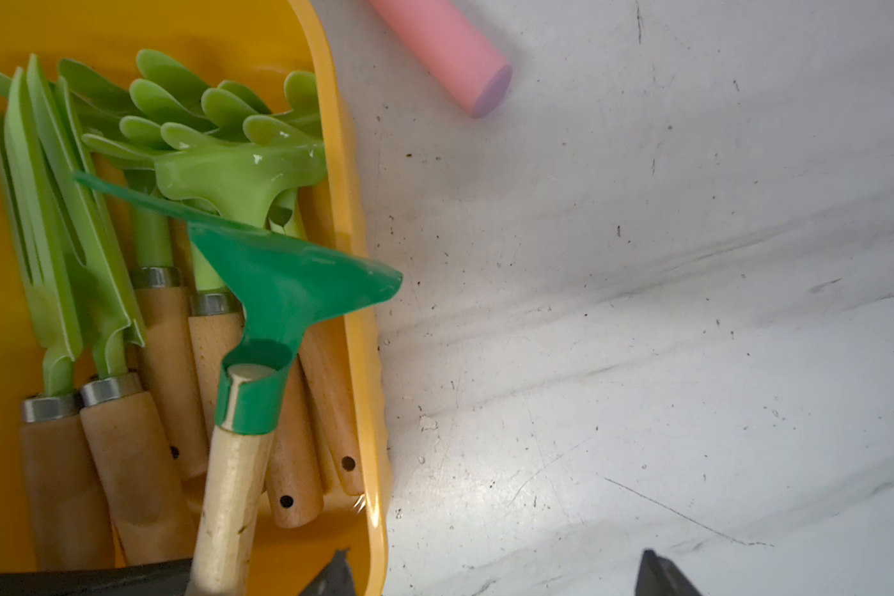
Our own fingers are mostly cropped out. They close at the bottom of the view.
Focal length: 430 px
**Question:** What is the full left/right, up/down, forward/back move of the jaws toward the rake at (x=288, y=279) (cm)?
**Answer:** 6 centimeters to the left, 5 centimeters up, 5 centimeters forward

